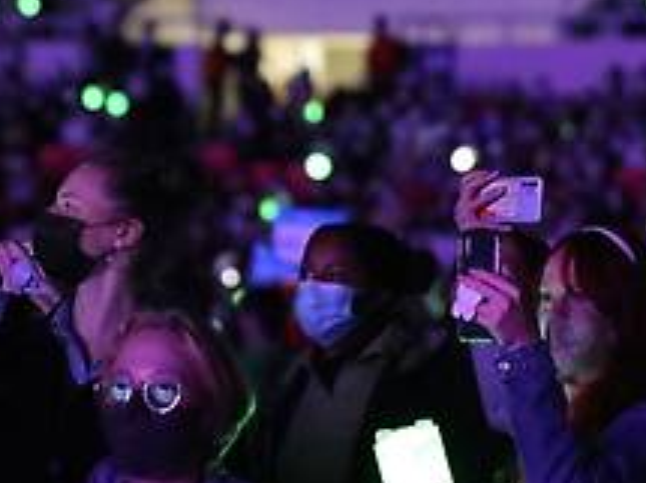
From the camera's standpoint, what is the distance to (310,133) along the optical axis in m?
59.1

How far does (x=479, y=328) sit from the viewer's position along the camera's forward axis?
14.1 metres

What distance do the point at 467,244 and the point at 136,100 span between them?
4739 centimetres

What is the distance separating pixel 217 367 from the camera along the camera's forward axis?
13.2 metres

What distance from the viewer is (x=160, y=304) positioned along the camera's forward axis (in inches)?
643

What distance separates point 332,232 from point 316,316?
0.23 meters

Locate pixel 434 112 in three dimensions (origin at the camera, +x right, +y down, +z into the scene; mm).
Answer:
(810, -941, 59312)

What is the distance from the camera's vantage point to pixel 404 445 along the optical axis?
14.0 m

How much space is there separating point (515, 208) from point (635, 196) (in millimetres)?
38946

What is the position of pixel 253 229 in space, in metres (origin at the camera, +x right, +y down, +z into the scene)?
(-0.43, -0.07, 50.72)

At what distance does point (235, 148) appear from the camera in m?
59.1

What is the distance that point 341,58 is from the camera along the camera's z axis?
72.6 metres

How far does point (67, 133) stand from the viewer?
6096 centimetres

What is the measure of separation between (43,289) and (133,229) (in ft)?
1.59

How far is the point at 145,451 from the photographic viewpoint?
13.0 m

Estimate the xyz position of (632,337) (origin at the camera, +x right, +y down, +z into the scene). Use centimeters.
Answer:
(51, 16, 1350)

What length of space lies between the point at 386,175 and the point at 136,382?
4296 cm

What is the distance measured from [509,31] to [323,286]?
50587 mm
